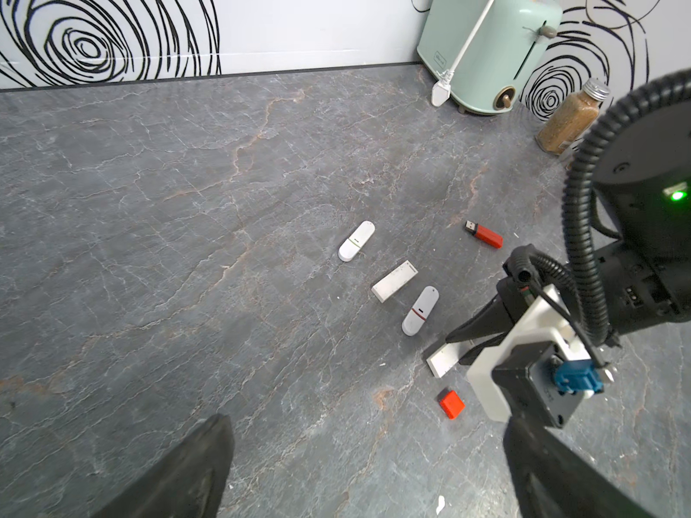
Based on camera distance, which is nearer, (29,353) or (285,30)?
(29,353)

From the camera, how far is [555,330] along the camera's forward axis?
149mm

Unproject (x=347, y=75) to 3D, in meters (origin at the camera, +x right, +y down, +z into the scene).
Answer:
(0.004, -0.295, 0.500)

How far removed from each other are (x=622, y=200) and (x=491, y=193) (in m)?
0.322

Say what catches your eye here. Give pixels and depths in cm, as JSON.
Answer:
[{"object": "red usb drive", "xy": [485, 234], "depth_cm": 36.6}]

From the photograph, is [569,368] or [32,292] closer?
[569,368]

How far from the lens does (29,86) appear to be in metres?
0.354

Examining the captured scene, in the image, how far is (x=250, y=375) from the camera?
0.770 feet

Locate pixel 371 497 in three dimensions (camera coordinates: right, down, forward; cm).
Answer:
(1.9, 16.4, 21.0)

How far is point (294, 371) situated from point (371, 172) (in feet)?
0.841

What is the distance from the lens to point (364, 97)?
18.82 inches

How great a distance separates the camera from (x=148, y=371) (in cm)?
22.3

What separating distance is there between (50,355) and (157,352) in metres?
0.064

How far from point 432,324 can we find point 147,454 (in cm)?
24.5

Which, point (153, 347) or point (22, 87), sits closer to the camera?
point (153, 347)

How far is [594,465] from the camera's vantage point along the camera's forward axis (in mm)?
254

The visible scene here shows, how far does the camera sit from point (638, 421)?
288 millimetres

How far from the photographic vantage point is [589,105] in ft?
1.522
